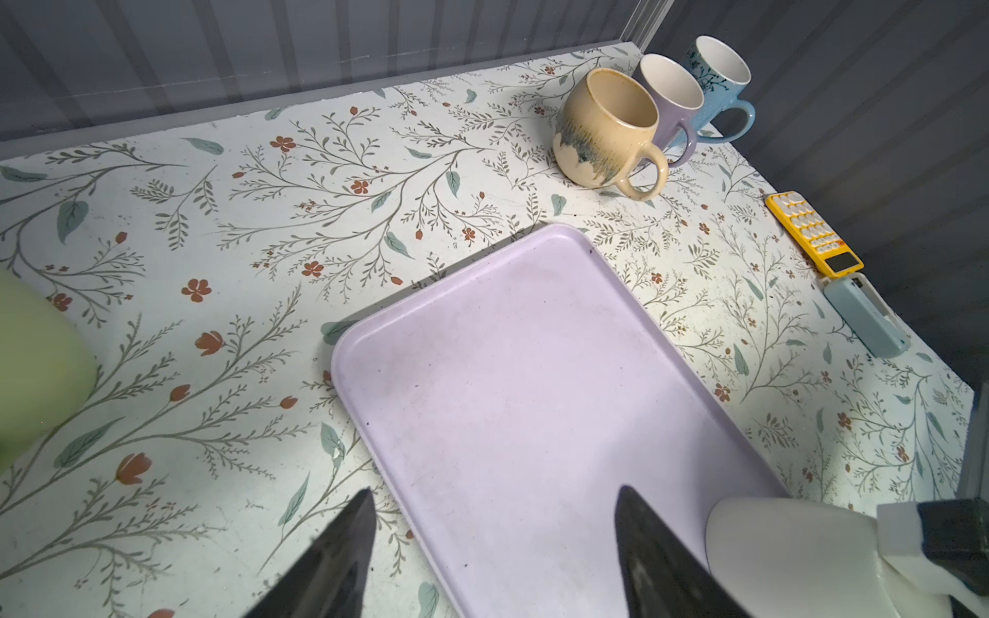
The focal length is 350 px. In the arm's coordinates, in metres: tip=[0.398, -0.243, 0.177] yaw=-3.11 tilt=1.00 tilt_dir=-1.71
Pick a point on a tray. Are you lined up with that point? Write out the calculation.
Tray: pixel (519, 391)
Where the gripper would land if lowered vertically: (430, 514)
Gap right in the picture ≈ 0.065 m
Gap up in the picture ≈ 0.080 m
Picture right, in the arm's axes = (cos(yaw), sin(yaw)) = (cos(-3.11), sin(-3.11)) = (-1.000, -0.032)
Picture up, in the arm's axes = (-sin(yaw), cos(yaw)) = (0.032, -1.000)
Move = gap right * picture right + gap up * picture up = 0.065 * (-1.000, -0.032) + 0.080 * (0.032, -1.000) = (-0.062, -0.082) m
Goal = tip + move = (0.398, -0.243) + (-0.062, -0.082) = (0.336, -0.325) m
Distance to move = sqrt((-0.062)^2 + (-0.082)^2) = 0.103 m
Lined up (within 0.02 m)? 0.103 >= 0.02, so no
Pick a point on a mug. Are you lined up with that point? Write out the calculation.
Mug: pixel (609, 91)
Where the gripper would land if lowered vertically: (430, 514)
Gap right in the picture ≈ 0.156 m
Gap up in the picture ≈ 0.375 m
Picture right, in the arm's axes = (cos(yaw), sin(yaw)) = (cos(-3.11), sin(-3.11)) = (-1.000, -0.032)
Picture up, in the arm's axes = (-sin(yaw), cos(yaw)) = (0.032, -1.000)
Move = gap right * picture right + gap up * picture up = 0.156 * (-1.000, -0.032) + 0.375 * (0.032, -1.000) = (-0.144, -0.380) m
Goal = tip + move = (0.398, -0.243) + (-0.144, -0.380) = (0.254, -0.623) m
Distance to move = sqrt((-0.144)^2 + (-0.380)^2) = 0.406 m
Lined up (within 0.02 m)? 0.406 >= 0.02, so no
